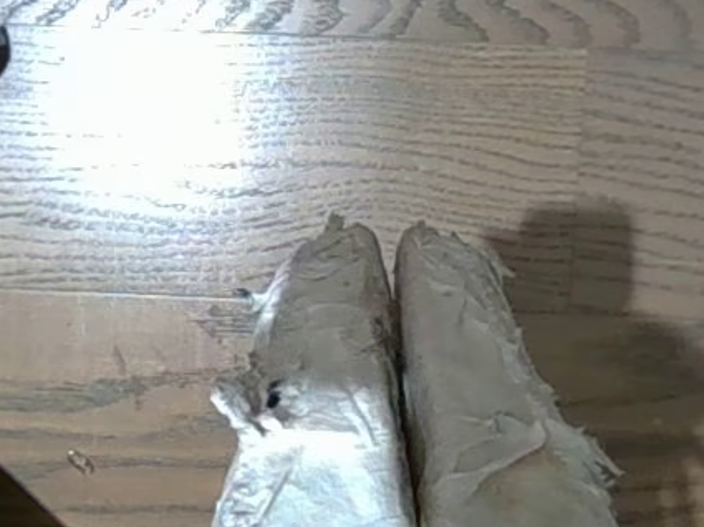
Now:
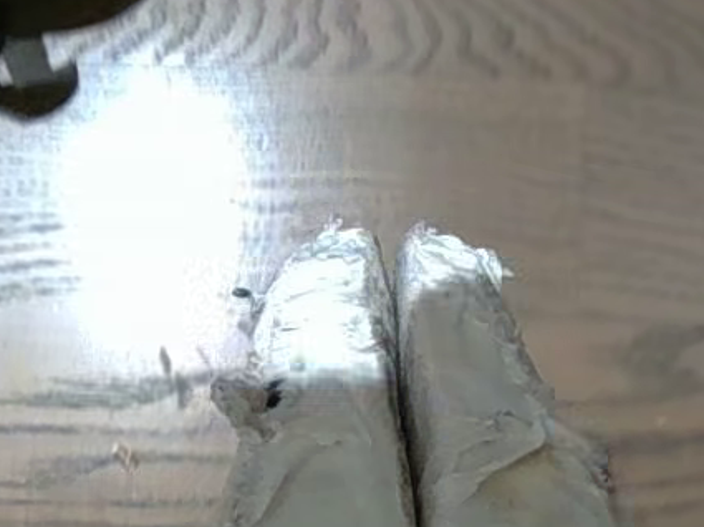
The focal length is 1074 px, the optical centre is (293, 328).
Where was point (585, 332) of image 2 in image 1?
[577, 328]
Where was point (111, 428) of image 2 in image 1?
[64, 432]
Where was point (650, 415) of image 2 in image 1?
[644, 416]
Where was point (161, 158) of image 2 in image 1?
[107, 138]
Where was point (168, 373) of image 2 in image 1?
[123, 373]
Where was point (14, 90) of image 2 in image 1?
out of view
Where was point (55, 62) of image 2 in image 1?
out of view
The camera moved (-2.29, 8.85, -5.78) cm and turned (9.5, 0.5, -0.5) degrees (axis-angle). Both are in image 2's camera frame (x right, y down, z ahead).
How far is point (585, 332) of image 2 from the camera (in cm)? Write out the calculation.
In image 1: (577, 328)
Lens distortion: small
With the camera's turn undone = (577, 328) rotated by (-9.5, -0.5, 0.5) degrees = (570, 510)
Shift in y = 510 - 332 = 178 px
Pixels from centre = 510 - 328 = 182 px
Depth = (focal length * move down - pixels from centre * move ahead) / shift = (1074 * 8.85 - 182 * (-5.78)) / 178 = (9504.9 - (-1051.96)) / 178 = 10556.86 / 178 = 59.3 cm
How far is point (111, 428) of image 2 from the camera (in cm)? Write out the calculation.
In image 1: (64, 432)
Lens distortion: small
With the camera's turn undone = (64, 432) rotated by (-9.5, -0.5, 0.5) degrees = (45, 615)
Shift in y = 615 - 428 = 187 px
Pixels from centre = 615 - 328 = 287 px
Depth = (focal length * move down - pixels from centre * move ahead) / shift = (1074 * 8.85 - 287 * (-5.78)) / 187 = (9504.9 - (-1658.86)) / 187 = 11163.76 / 187 = 59.7 cm
